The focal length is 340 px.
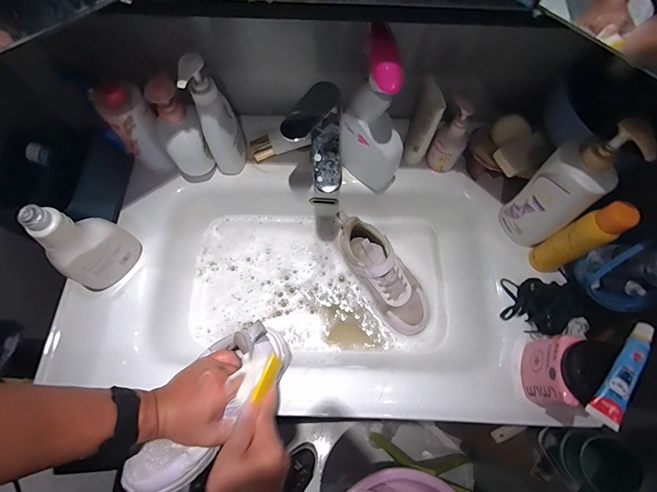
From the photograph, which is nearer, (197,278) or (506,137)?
(506,137)

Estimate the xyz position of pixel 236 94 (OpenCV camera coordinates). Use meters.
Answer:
(-0.164, -0.271, 0.609)

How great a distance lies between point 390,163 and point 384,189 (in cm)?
8.6

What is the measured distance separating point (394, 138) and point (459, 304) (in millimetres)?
331

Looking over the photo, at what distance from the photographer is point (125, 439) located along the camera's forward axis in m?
0.37

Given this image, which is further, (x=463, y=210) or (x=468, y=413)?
(x=463, y=210)

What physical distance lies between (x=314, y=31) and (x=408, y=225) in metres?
0.38

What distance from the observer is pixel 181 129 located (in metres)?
0.52

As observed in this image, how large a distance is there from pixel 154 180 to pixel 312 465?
102.3 centimetres

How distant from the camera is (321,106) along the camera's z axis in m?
0.48

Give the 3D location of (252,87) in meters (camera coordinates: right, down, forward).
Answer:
(-0.135, -0.282, 0.606)

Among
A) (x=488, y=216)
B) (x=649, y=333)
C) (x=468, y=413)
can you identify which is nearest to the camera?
(x=649, y=333)

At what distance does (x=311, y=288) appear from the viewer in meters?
0.65

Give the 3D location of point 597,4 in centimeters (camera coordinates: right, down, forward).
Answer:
(52.6, -47.3, 66.7)

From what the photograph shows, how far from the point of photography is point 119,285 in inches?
21.58

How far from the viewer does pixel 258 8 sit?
0.33 metres

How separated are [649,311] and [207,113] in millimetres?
713

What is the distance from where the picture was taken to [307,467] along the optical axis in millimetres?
1125

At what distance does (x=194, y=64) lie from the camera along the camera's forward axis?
0.43 metres

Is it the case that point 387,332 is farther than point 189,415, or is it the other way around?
point 387,332

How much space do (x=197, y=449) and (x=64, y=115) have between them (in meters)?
0.55

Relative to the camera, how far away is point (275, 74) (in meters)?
0.60

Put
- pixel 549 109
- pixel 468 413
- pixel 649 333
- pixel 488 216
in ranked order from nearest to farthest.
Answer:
pixel 649 333 < pixel 468 413 < pixel 549 109 < pixel 488 216
